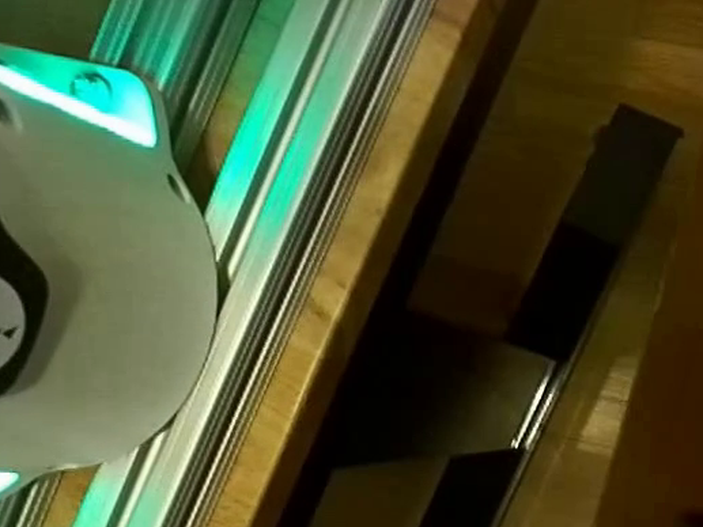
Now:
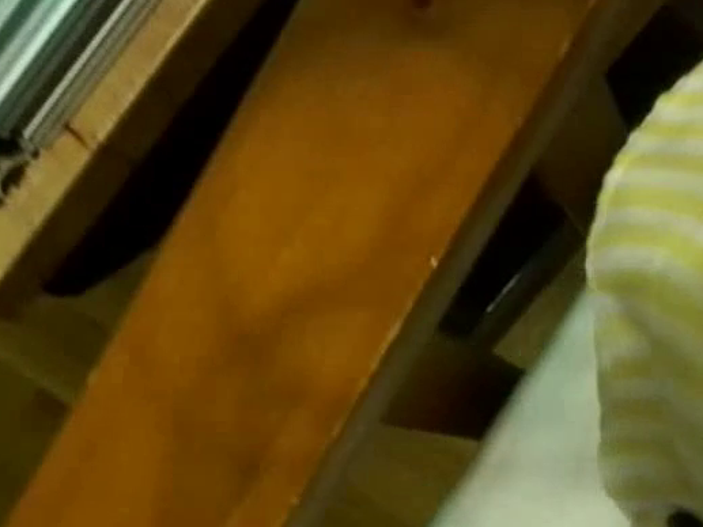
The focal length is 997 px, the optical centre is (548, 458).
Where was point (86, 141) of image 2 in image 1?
out of view
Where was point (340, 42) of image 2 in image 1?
out of view
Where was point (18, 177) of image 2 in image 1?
out of view
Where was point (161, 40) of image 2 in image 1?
out of view
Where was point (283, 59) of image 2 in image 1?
out of view
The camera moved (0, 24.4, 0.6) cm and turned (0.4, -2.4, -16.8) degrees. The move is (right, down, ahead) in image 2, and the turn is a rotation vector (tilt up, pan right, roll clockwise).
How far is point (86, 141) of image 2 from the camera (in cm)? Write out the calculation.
Same point in image 1: out of view, so can't triangulate
Estimated depth ≈ 46.4 cm
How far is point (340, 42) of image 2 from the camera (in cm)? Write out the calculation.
Same point in image 1: out of view, so can't triangulate
Estimated depth ≈ 23.2 cm
